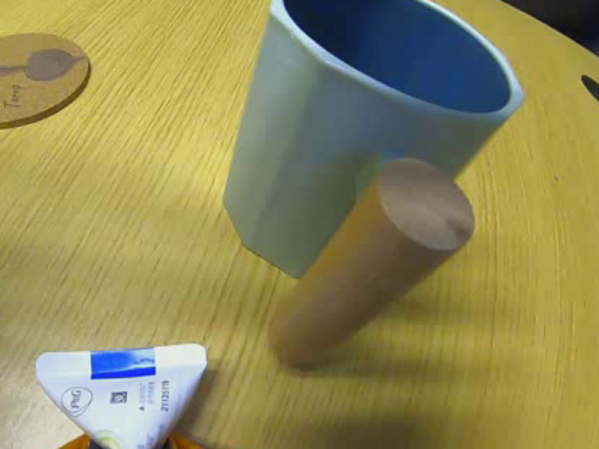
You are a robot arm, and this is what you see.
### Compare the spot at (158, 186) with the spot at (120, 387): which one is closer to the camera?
Going with the spot at (120, 387).

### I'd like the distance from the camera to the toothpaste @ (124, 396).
Maybe 4.8 inches.

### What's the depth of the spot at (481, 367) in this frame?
It's about 7.8 inches away.

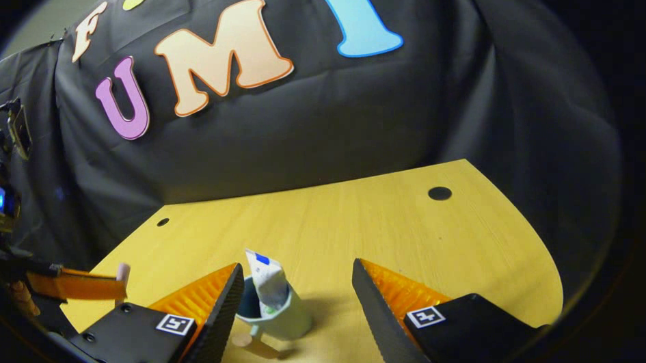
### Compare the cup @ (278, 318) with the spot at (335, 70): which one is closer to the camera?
Going with the cup @ (278, 318).

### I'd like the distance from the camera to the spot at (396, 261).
Maybe 11.4 inches.

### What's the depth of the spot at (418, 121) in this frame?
It's about 20.1 inches away.

